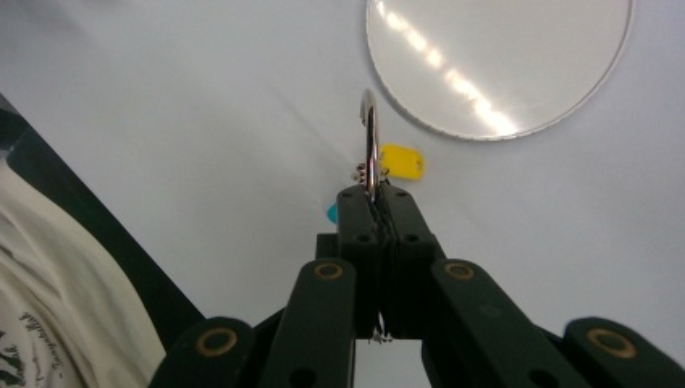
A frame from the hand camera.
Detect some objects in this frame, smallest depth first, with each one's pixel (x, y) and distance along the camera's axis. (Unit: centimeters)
- round clear plate: [479, 70], 23.8 cm
- yellow key tag: [401, 162], 25.6 cm
- white printed cloth: [71, 317], 35.6 cm

